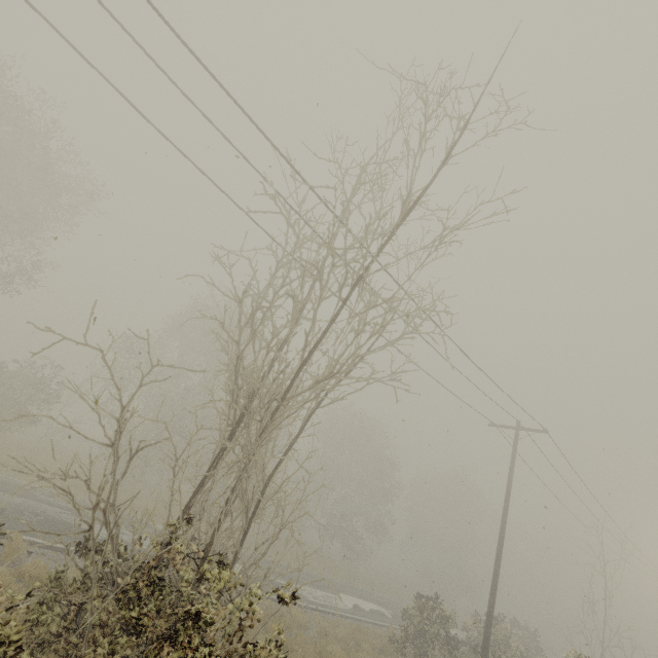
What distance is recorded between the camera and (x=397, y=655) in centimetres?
1555

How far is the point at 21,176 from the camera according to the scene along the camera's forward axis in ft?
67.5

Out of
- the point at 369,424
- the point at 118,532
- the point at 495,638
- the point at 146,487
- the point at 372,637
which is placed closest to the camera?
the point at 118,532

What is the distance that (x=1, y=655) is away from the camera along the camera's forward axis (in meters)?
3.91

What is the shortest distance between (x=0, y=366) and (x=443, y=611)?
96.9ft

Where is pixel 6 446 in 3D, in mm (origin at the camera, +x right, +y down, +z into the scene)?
(-20880, 7626, 21312)

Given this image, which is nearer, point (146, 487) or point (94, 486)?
point (94, 486)

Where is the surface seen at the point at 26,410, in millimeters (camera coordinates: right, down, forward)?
(-19830, 5353, 21547)

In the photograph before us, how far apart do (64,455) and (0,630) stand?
93.5ft

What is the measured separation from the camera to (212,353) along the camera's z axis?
94.9 feet

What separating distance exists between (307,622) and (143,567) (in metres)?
11.2

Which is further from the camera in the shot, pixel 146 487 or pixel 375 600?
pixel 146 487

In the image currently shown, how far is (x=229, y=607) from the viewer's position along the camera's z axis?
3412 mm

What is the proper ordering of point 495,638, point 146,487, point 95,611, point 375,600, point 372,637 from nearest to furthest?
point 95,611, point 372,637, point 495,638, point 375,600, point 146,487

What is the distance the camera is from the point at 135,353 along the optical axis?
27.2 metres

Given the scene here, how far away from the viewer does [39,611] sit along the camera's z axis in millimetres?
5629

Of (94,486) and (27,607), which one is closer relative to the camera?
(27,607)

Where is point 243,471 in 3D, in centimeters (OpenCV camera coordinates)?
(-183, 303, 700)
